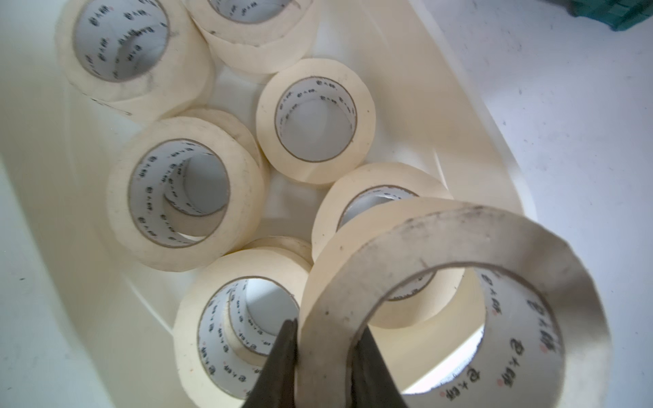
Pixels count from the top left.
If x were measured rightward from the left edge, which of the tape roll near (157, 150) and the image centre would have the higher x, the centre or the object?
(1) the object (2) the centre

2

Numbering them 1 and 2 from the right in this photo, which gets number 1, the top roll near (259, 34) or the tape roll near (157, 150)?
(1) the tape roll (2) the top roll

2

If you slide a sheet of paper down over the printed photo from its top edge, which of the top roll near (259, 34) or the tape roll near (157, 150) gets hidden first?
(1) the tape roll (2) the top roll

2

